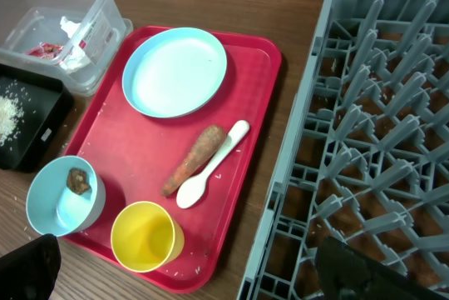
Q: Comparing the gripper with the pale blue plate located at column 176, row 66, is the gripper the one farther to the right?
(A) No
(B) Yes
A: (B) Yes
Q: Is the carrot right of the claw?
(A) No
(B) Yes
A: (B) Yes
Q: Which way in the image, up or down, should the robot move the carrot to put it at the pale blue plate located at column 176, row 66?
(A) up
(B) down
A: (A) up
